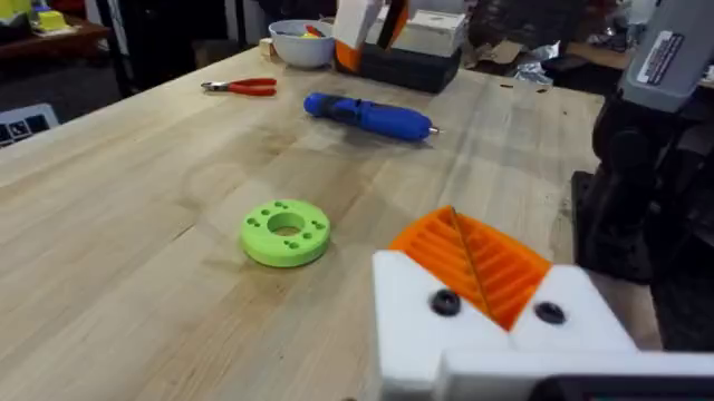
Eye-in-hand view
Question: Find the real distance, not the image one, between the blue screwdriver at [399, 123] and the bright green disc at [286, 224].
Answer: It's about 25.8 centimeters.

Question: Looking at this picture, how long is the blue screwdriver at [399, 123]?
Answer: About 21.9 centimeters, I think.

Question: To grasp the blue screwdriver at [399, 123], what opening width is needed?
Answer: About 4.2 centimeters.

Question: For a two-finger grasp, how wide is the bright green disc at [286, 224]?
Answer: I'd estimate 8.5 centimeters.

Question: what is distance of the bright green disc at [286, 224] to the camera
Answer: 42.9 centimeters, roughly.

